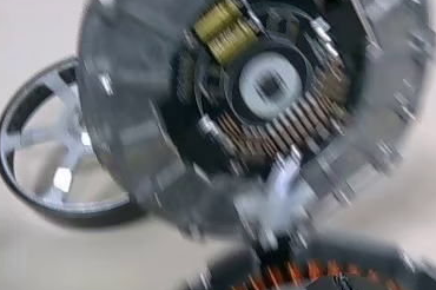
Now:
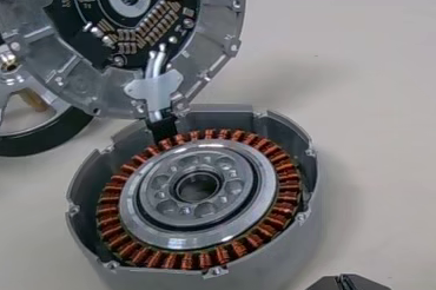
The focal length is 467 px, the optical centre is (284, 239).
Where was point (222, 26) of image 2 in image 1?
[381, 134]
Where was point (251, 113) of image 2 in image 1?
[397, 256]
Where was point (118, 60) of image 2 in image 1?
[236, 169]
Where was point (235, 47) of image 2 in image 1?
[394, 165]
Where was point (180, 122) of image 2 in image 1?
[299, 250]
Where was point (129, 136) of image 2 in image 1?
[230, 267]
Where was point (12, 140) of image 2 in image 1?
[76, 215]
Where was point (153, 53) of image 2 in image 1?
[281, 158]
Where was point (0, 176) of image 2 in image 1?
[55, 256]
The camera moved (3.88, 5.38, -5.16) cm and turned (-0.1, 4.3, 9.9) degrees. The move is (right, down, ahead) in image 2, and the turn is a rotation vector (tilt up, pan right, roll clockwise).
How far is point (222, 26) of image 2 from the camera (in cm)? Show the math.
In image 1: (381, 134)
Lens distortion: small
Without the rotation = (381, 134) rotated by (0.1, -4.3, -9.9) degrees = (326, 122)
Parallax in x = 326 - 222 = 104 px
Pixels from centre = 326 - 284 = 42 px
Depth = (focal length * move right - pixels from centre * move ahead) / parallax = (467 * 3.88 - 42 * (-5.16)) / 104 = (1811.96 - (-216.72)) / 104 = 2028.68 / 104 = 19.5 cm
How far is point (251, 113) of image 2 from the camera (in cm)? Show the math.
In image 1: (397, 256)
Lens distortion: small
Without the rotation = (397, 256) rotated by (0.1, -4.3, -9.9) degrees = (362, 239)
Parallax in y = 239 - 113 = 126 px
Pixels from centre = 239 - 239 = 0 px
Depth = (focal length * move down - pixels from centre * move ahead) / parallax = (467 * 5.38 - 0 * (-5.16)) / 126 = (2512.46 - 0) / 126 = 2512.46 / 126 = 19.9 cm
